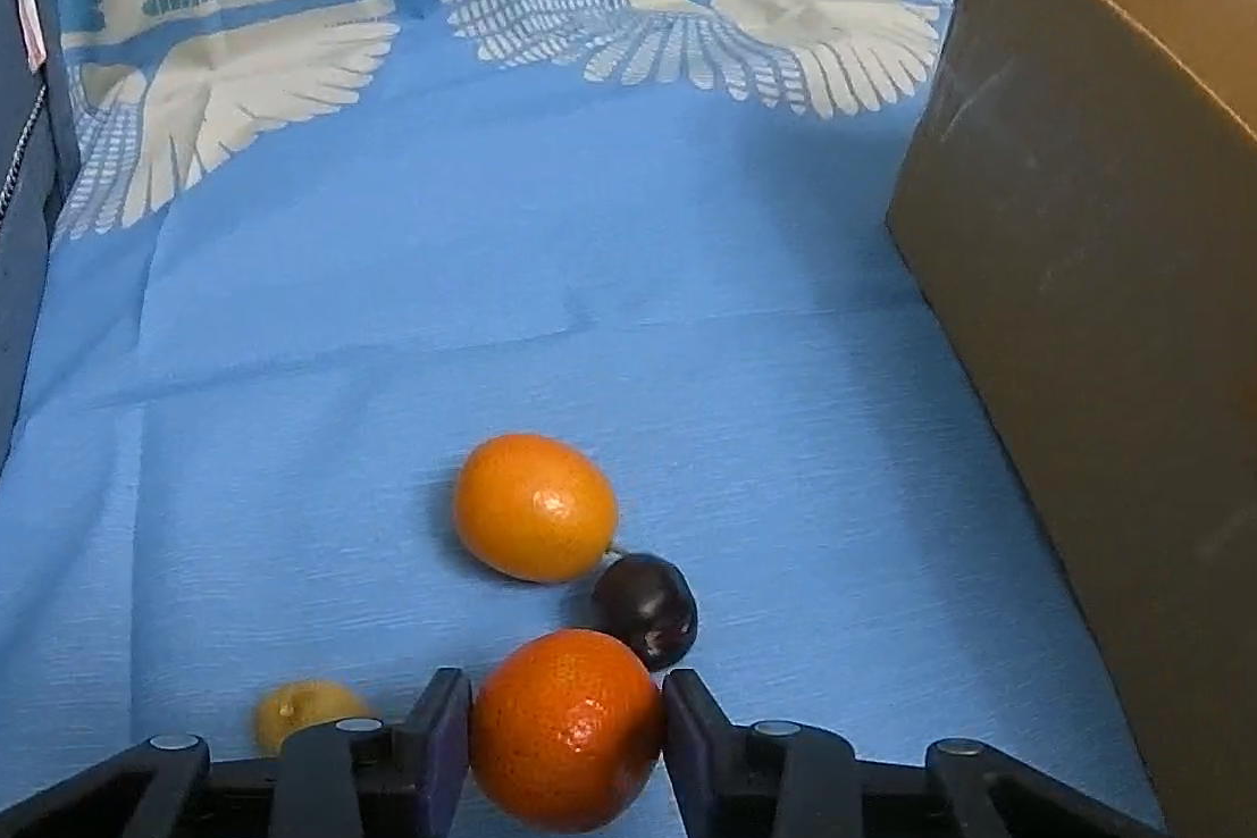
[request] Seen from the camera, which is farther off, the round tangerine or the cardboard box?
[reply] the cardboard box
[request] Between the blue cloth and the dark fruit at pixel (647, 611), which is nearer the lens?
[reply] the dark fruit
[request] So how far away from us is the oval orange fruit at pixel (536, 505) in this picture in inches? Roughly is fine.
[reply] 8 in
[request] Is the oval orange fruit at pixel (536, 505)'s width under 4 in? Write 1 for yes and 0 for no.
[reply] 1
